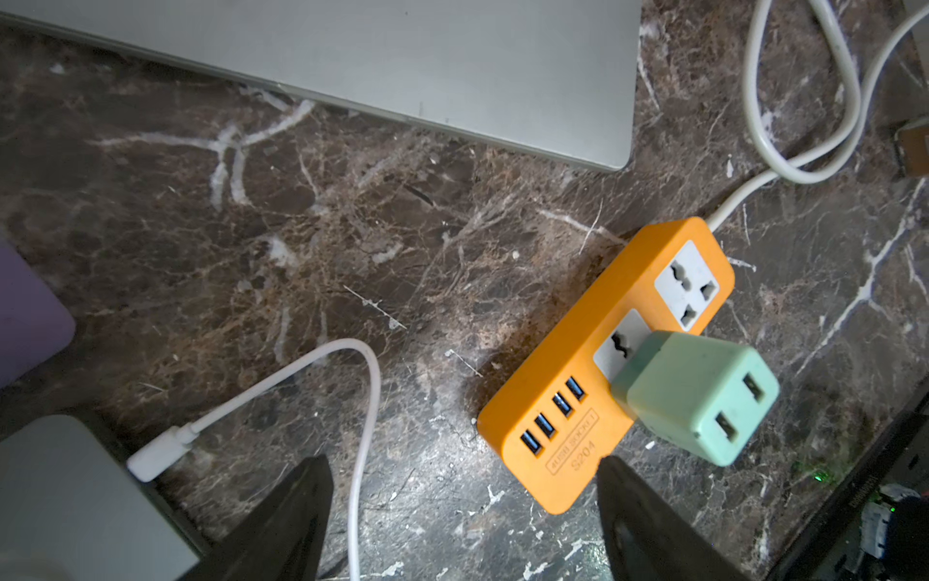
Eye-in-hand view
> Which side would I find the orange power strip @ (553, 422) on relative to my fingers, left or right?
Hmm, right.
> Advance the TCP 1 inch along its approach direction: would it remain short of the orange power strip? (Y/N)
Y
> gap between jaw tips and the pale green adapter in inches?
Around 3.8 inches to the pale green adapter.
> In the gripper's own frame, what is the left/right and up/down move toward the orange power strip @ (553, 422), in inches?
You'd move 1.7 inches right and 1.2 inches down.
